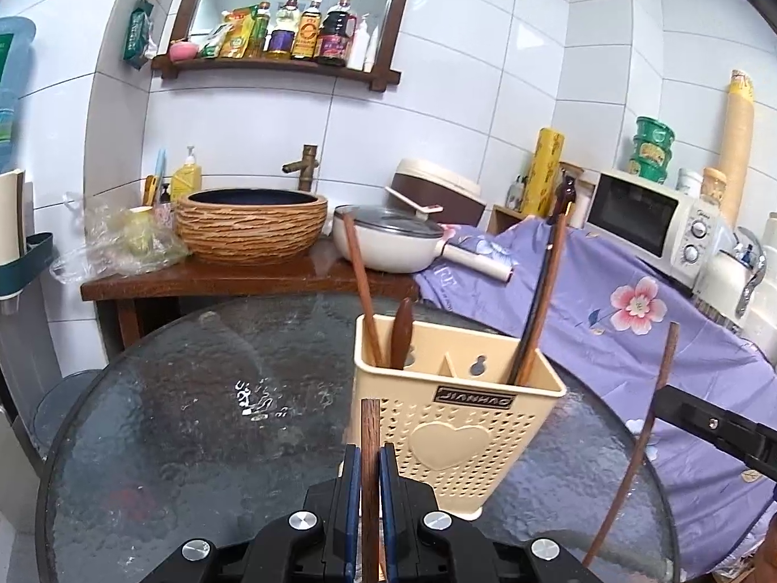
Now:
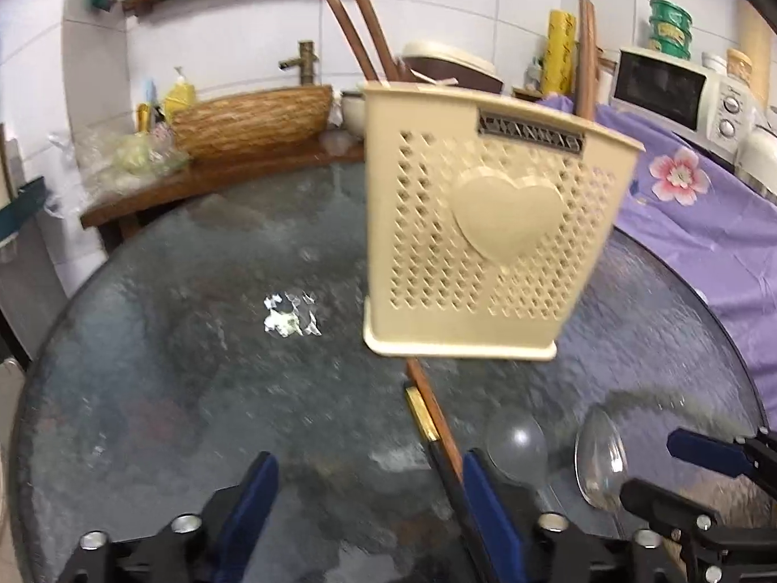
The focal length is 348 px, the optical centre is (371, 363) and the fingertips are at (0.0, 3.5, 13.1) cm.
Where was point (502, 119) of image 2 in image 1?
[455, 391]
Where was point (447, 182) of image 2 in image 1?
[407, 427]
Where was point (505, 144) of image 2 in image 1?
[454, 406]
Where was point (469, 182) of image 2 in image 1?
[422, 428]
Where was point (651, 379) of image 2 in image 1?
[580, 506]
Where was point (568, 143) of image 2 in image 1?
[500, 402]
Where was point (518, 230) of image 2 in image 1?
[454, 454]
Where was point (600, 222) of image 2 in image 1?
[519, 443]
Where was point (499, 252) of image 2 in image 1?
[439, 465]
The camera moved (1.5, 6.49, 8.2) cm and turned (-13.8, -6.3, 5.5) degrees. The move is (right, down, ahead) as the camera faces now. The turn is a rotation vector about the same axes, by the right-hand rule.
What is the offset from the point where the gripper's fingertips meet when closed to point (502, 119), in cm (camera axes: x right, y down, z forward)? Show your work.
In image 1: (455, 391)
Lens distortion: too large to triangulate
Depth by eye: about 11.1 cm
Right of the camera: about 5.4 cm
Down from the camera: about -10.1 cm
Offset = (right, down, depth) - fingertips = (5.4, -10.1, 11.1) - (0.0, 3.5, 13.1) = (5.4, -13.6, -2.0) cm
Between the fingers? no
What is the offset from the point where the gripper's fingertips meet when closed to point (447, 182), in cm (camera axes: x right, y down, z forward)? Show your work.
In image 1: (407, 427)
Lens distortion: too large to triangulate
Depth by eye: about 13.6 cm
Right of the camera: about 3.3 cm
Down from the camera: about -8.0 cm
Offset = (right, down, depth) - fingertips = (3.3, -8.0, 13.6) - (0.0, 3.5, 13.1) = (3.3, -11.5, 0.5) cm
Between the fingers? no
